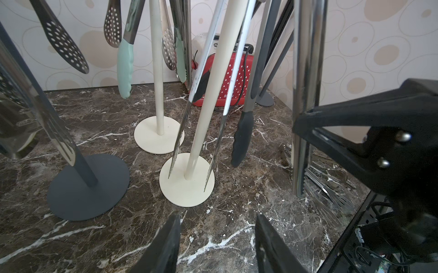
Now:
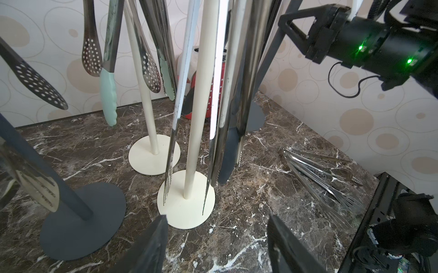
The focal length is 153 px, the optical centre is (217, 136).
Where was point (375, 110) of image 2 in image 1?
hidden
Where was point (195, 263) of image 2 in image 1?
[191, 238]
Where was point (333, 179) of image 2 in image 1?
[329, 179]
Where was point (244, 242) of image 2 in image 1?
[239, 226]
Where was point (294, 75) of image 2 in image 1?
hidden
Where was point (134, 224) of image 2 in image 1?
[136, 196]
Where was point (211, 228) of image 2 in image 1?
[209, 209]
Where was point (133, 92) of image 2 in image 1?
[141, 73]
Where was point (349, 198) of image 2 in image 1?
[341, 198]
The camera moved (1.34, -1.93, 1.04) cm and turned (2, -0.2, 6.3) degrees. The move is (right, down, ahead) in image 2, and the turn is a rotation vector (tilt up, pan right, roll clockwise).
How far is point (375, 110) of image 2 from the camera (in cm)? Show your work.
Same point in image 1: hidden, so can't triangulate
Estimated depth ≈ 56.1 cm
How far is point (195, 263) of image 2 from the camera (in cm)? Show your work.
Same point in image 1: (191, 238)
Lens distortion: small, but non-square pixels can throw off triangulation
Estimated depth ≈ 29.7 cm
